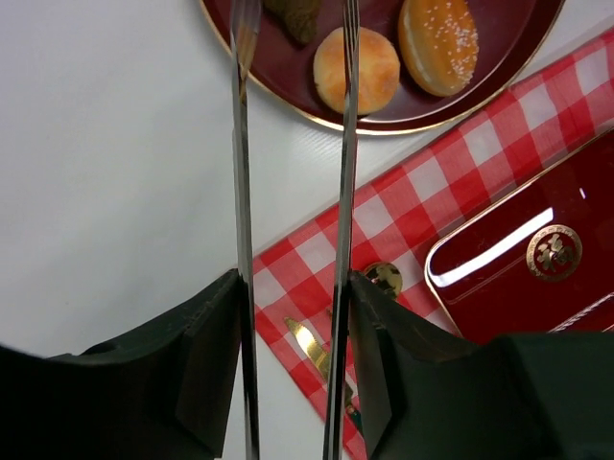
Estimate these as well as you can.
- How far in front of the tool tip does the bun at (372, 72) sit along the gripper's axis, ignoring sideways offset (centimeters)?
- 18.5 cm
- Where is the bun at (372, 72) left-right relative to the gripper fingers, and how far (centimeters)?
- 5.4 cm right
